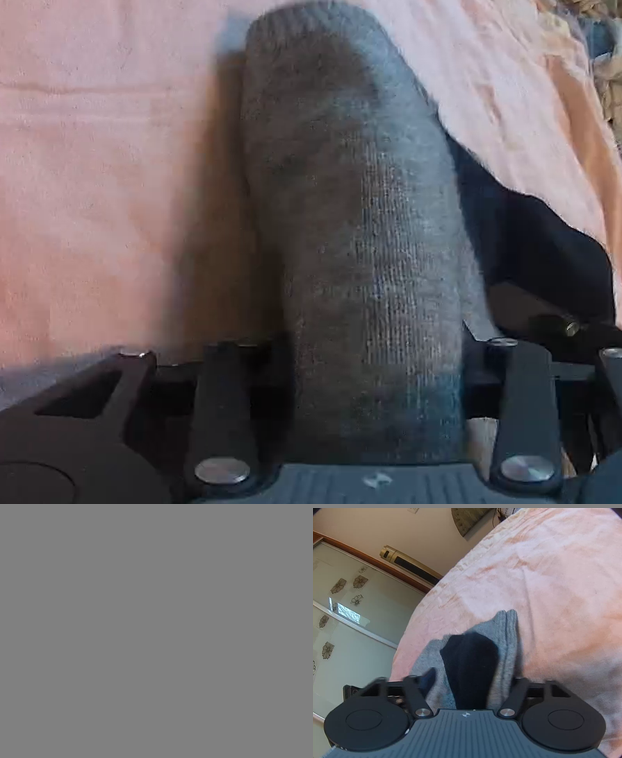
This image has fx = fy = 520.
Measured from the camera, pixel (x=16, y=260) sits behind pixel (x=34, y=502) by 4.3 cm.
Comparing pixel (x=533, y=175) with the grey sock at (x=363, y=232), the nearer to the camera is the grey sock at (x=363, y=232).
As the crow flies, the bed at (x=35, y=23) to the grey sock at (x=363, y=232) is 9.8 cm.
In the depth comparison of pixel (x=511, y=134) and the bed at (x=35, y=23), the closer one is the bed at (x=35, y=23).
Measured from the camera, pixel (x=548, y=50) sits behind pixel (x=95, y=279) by 40.9 cm.
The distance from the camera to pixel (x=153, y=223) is 12.6 cm.
